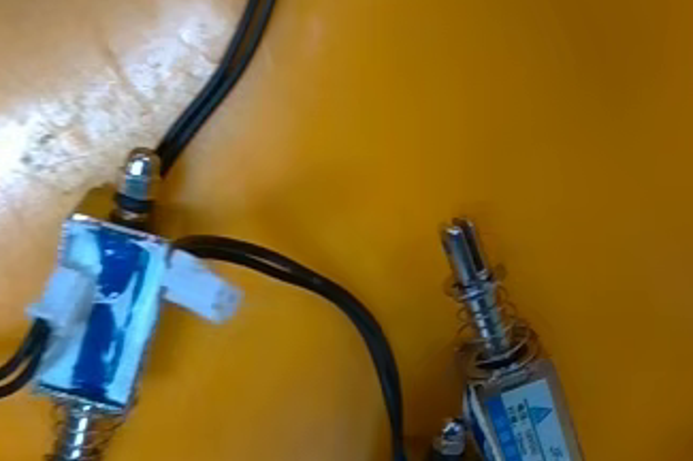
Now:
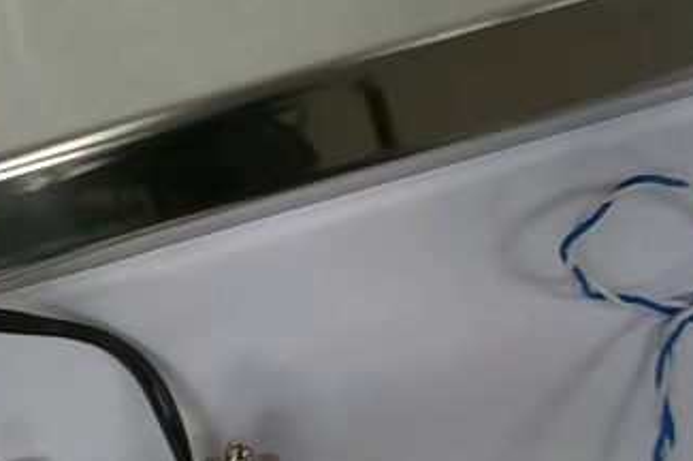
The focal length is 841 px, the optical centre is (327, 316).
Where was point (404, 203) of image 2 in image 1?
out of view
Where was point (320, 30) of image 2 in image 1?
out of view
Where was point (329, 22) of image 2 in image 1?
out of view
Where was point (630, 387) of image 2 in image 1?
out of view
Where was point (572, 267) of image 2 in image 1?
out of view
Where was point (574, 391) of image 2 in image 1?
out of view
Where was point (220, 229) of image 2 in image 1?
out of view
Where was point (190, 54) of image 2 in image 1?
out of view
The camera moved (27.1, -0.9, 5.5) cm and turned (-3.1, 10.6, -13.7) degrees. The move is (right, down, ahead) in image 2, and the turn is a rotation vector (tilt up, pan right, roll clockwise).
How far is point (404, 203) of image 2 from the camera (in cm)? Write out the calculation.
Same point in image 1: out of view, so can't triangulate
Depth by eye ≈ 12.5 cm
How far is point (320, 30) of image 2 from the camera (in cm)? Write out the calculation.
Same point in image 1: out of view, so can't triangulate
Depth by eye ≈ 11.6 cm
